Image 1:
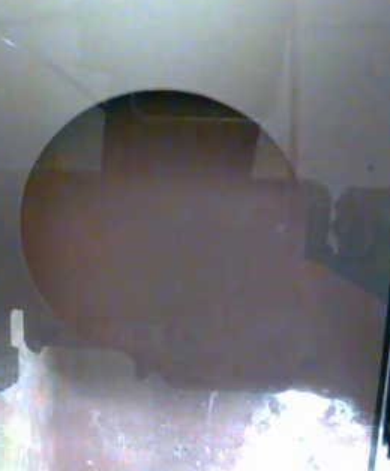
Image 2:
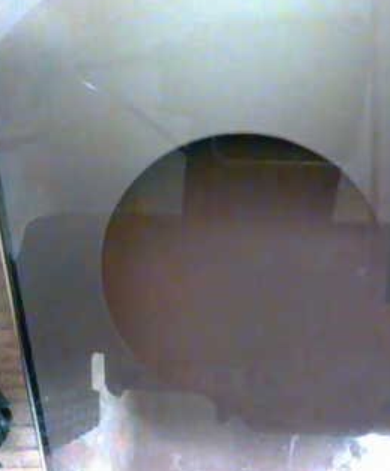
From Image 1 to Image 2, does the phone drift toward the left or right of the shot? right
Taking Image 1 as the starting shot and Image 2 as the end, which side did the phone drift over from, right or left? left
